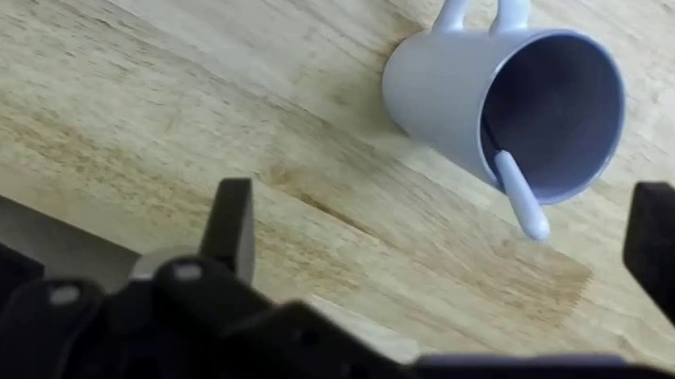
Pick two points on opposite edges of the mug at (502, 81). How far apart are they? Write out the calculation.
Actual size: about 12.0 cm
Edge pixels: (434, 23), (604, 166)
Apparent size = sqrt((604 - 434)^2 + (166 - 23)^2) = 222 px
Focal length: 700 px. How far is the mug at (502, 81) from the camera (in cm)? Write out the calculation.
Depth = focal length * actual size / apparent size = 700 * 12.0 / 222 = 37.8 cm
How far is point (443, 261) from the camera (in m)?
0.479
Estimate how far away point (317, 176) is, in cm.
43.7
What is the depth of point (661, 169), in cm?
52.1
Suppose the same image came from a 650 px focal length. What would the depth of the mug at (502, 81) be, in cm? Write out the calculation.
Depth = focal length * actual size / apparent size = 650 * 12.0 / 222 = 35.1 cm
